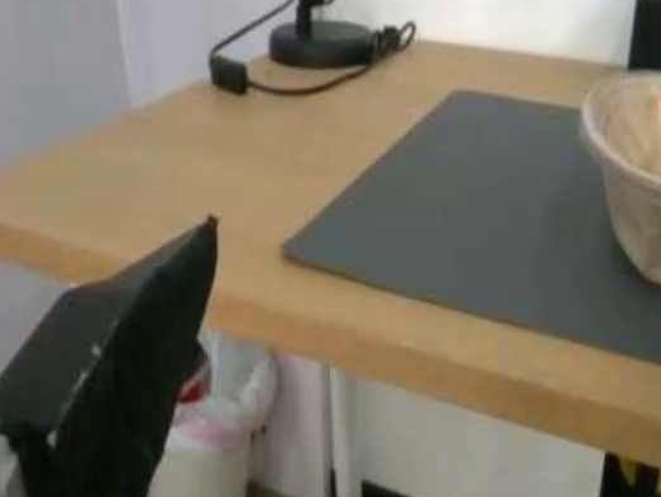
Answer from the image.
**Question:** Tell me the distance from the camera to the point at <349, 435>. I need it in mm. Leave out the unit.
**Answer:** 1197

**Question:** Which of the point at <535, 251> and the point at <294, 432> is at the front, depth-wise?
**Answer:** point at <535, 251>

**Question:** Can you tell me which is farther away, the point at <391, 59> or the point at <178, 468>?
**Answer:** point at <178, 468>

